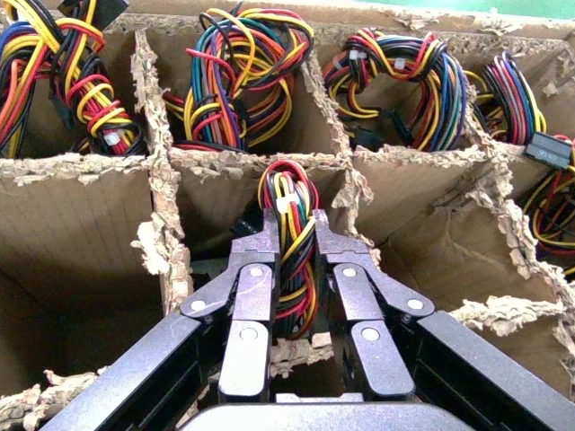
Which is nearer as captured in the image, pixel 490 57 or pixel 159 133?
pixel 159 133

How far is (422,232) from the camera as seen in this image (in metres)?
0.275

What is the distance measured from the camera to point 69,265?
0.739 feet

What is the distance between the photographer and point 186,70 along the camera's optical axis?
8.35 inches

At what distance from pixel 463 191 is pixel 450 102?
0.066 meters

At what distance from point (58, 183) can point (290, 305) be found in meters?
0.108

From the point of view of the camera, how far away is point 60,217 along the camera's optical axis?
0.180m

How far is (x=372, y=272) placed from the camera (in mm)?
115

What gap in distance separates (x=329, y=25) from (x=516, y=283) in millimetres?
173

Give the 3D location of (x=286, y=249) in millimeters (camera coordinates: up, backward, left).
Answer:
(-12, -145, 1)

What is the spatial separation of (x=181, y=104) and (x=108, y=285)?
0.467 ft

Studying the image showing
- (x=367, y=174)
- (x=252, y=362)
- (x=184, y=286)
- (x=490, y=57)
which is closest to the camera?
(x=252, y=362)

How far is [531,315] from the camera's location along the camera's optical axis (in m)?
0.190

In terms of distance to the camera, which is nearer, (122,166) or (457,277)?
(122,166)

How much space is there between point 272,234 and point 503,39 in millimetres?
225

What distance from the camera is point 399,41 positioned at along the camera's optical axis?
208 mm

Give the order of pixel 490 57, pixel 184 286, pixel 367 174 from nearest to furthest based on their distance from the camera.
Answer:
pixel 184 286, pixel 367 174, pixel 490 57

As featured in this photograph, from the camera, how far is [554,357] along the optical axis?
0.202m

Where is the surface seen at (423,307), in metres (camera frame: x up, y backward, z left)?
(-0.023, -0.100, -0.034)

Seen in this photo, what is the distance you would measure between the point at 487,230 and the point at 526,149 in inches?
2.09

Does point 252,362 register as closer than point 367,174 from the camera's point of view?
Yes

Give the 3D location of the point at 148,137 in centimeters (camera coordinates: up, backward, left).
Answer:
(3.6, -17.7, 6.4)

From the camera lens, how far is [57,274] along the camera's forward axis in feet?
0.762
